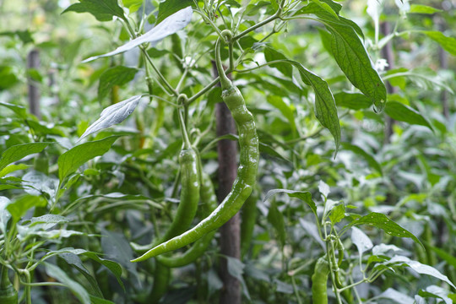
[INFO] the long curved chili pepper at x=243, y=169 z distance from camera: 0.399m.
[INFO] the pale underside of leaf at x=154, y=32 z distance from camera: 0.337m.
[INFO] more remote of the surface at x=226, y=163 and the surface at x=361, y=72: The surface at x=226, y=163.
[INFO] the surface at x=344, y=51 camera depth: 0.400m.
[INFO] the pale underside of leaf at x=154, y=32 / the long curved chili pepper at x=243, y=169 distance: 0.124m.
